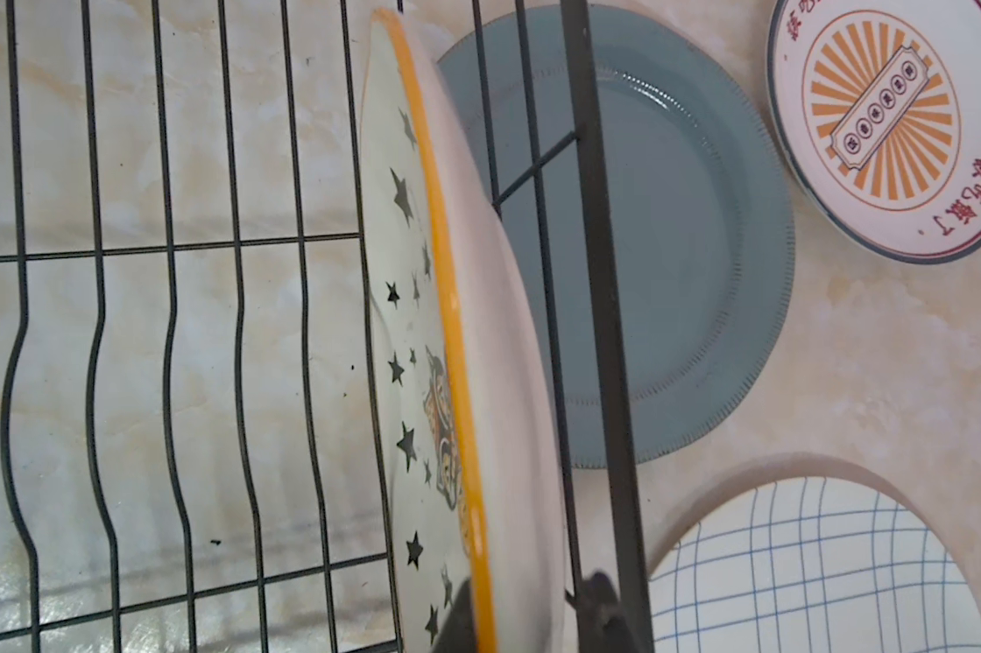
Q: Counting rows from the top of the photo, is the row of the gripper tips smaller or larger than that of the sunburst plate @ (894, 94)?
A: larger
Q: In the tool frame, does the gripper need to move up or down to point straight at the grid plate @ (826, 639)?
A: down
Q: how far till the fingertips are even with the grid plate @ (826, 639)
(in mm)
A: 144
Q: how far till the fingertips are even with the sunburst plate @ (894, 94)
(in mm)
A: 328
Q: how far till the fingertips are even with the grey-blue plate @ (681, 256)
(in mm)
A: 235
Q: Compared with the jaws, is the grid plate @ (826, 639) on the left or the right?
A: right
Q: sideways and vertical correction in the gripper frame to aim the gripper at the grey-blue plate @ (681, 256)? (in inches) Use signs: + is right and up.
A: [+3.4, -2.0]
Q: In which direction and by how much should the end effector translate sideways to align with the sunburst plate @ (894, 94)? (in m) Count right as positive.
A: +0.239
